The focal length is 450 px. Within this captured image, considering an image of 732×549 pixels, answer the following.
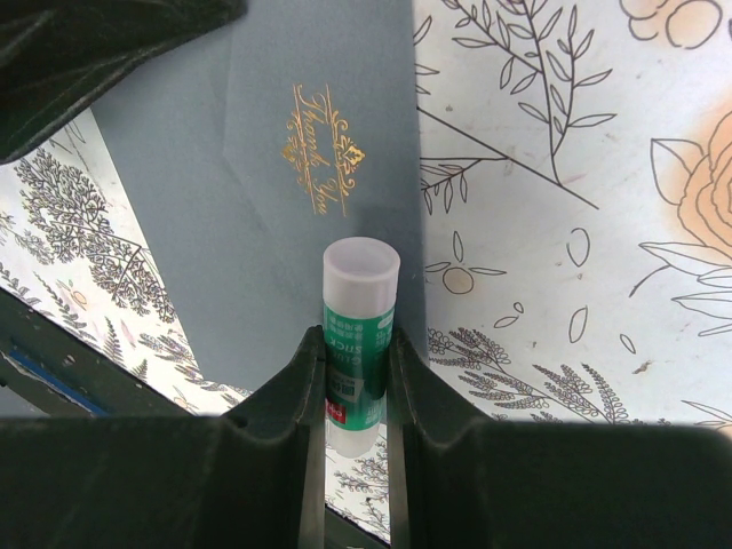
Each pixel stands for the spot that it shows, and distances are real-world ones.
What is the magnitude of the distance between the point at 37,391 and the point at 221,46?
306 mm

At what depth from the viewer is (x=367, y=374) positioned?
126 millimetres

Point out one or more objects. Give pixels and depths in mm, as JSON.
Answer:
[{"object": "gold seal", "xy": [324, 149], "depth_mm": 121}, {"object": "capped glue stick", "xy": [360, 280], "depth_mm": 107}]

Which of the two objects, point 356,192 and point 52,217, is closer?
point 356,192

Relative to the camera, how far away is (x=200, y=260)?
167 millimetres

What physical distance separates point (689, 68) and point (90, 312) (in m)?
0.248

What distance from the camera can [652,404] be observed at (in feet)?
0.423

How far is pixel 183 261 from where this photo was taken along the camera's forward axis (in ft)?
0.561

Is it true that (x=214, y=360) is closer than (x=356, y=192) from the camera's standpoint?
No

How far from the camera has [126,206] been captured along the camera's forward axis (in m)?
0.167

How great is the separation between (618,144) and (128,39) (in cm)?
11.1

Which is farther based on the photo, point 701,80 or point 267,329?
point 267,329

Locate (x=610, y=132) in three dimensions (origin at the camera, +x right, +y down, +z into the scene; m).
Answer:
(0.052, -0.031, 0.095)

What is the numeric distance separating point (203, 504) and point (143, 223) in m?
0.161

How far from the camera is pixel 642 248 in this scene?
0.106 metres

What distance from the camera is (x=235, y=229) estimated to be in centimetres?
15.1

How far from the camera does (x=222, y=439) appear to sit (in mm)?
33

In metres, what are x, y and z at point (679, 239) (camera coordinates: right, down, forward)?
(0.072, -0.009, 0.102)
